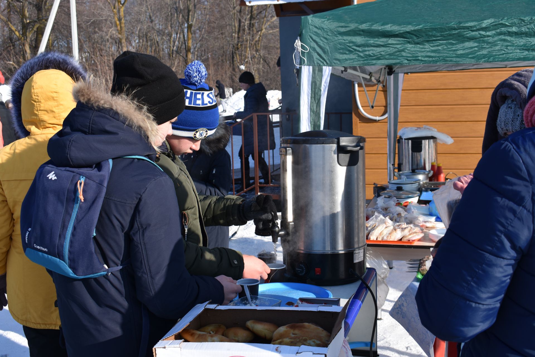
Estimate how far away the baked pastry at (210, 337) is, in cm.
112.1
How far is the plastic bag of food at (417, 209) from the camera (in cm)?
325.6
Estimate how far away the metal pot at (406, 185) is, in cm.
375.2
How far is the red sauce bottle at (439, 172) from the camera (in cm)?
439.8
